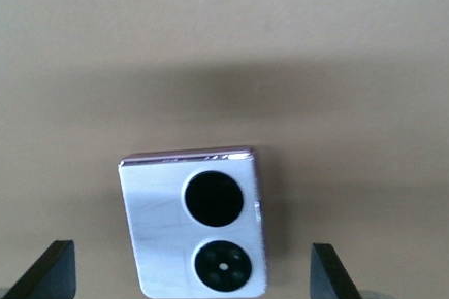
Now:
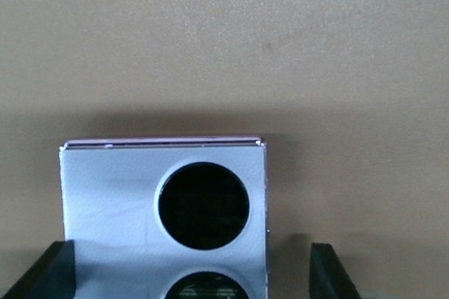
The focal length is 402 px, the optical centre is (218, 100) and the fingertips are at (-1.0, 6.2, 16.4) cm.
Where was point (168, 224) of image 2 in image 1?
[192, 211]
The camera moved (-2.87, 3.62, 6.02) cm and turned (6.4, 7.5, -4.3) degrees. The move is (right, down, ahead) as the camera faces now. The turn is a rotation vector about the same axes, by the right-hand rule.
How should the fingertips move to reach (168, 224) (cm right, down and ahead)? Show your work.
In image 1: (192, 211)
Lens distortion: small
Corrected for the turn = (192, 211) rotated by (-6.4, -7.5, 4.3) degrees = (126, 259)
Disparity in x = 126 − 168 = -42 px
Pixels from centre = 126 − 218 = -92 px
Depth = (focal length × move right − pixels from centre × move ahead) ÷ disparity = (402 × (-2.87) − (-92) × 6.02) ÷ (-42) = (-1153.74 − (-553.84)) ÷ (-42) = -599.9 ÷ (-42) = 14.3 cm
Right of the camera = (x − centre x) × depth ÷ focal length = (168 − 218) × 14.3 ÷ 402 = -1.8 cm
Down from the camera = (y − centre y) × depth ÷ focal length = (224 − 100) × 14.3 ÷ 402 = 4.4 cm
From the fingertips = (right, down, depth) − fingertips = (-1.8, 4.4, 14.3) − (-1.0, 6.2, 16.4) = (-0.8, -1.8, -2.1) cm
Between the fingers? no
